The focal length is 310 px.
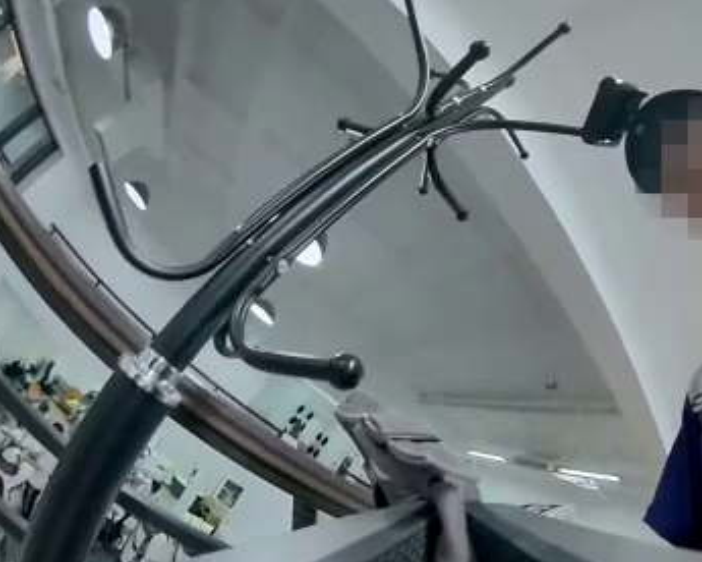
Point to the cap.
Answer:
(666, 121)

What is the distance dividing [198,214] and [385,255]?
336.1cm

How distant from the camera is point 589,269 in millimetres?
1079

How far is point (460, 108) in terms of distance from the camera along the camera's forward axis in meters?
0.398

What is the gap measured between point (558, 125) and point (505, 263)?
2.823 metres

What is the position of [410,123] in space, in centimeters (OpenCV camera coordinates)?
(6.1, -19.1, 36.2)

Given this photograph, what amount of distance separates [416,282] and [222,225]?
3305 millimetres

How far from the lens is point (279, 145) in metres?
3.586

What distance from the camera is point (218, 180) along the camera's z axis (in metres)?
4.598

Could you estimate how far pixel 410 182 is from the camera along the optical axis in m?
2.983

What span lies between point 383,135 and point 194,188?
5482mm

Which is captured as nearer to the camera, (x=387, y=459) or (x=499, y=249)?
(x=387, y=459)

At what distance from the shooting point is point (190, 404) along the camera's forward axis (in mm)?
494

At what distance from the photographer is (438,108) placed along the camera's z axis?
37.4 centimetres

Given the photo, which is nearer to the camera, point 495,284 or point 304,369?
point 304,369

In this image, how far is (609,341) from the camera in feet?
3.865

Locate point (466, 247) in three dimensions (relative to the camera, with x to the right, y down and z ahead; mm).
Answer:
(1170, -383, 3071)

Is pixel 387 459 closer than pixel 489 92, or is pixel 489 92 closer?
pixel 387 459
